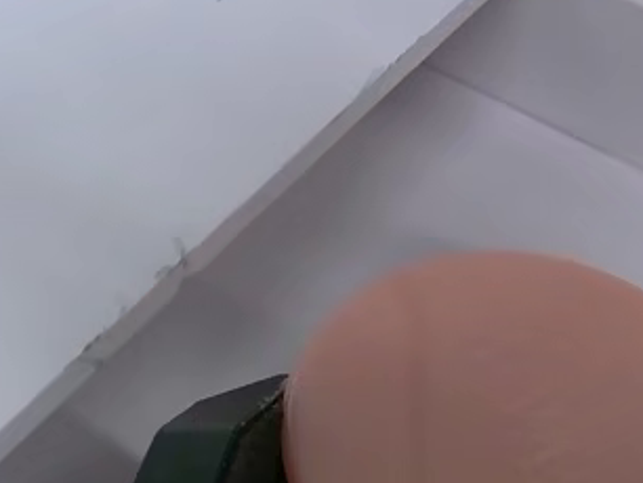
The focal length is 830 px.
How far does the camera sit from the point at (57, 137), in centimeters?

Roughly 13.0 cm.

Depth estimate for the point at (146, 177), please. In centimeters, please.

Depth: 12.4 cm.

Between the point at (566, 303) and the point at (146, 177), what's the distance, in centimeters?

Looks like 6.4 cm.

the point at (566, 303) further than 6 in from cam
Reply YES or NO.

NO

